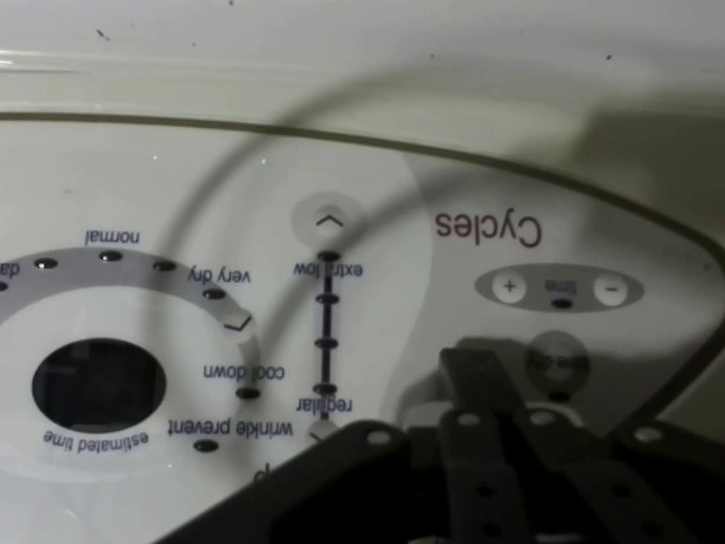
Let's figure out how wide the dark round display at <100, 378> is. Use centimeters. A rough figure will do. 3
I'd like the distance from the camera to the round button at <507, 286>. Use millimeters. 184
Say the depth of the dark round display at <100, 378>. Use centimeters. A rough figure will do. 17
